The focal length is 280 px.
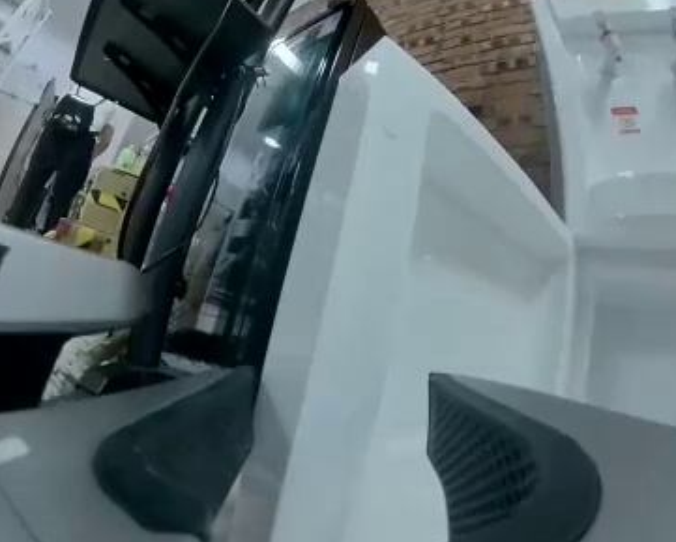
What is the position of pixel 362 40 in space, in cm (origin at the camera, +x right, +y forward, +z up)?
(5.8, 54.6, 54.8)

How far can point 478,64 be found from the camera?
2.380 ft

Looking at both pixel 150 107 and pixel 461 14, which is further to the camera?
pixel 461 14

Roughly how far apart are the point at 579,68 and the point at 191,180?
570 millimetres

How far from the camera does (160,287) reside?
0.351 m

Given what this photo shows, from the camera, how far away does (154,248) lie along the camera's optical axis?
0.353m

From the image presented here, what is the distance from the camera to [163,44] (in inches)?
12.03

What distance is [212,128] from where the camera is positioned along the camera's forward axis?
0.376 meters

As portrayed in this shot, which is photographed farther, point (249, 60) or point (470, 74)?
point (470, 74)

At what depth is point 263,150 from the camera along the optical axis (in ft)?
1.759

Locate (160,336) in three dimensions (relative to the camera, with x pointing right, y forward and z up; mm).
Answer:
(-245, 356, -95)

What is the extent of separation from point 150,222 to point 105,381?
32.3 cm

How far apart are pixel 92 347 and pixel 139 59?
46.6 cm

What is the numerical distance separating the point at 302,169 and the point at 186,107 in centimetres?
30.1

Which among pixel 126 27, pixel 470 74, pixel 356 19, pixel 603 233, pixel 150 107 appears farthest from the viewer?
pixel 470 74

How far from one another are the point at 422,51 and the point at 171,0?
0.966 m

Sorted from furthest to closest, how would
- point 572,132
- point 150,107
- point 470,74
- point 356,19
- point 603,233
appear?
point 470,74 → point 356,19 → point 150,107 → point 572,132 → point 603,233

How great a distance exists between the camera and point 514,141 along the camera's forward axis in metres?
0.633

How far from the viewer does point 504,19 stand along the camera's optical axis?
2.250 feet

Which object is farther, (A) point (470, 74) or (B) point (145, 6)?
(A) point (470, 74)

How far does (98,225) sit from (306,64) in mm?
793

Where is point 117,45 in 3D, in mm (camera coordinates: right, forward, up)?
(-382, 318, 370)

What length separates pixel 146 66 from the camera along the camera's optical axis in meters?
0.366
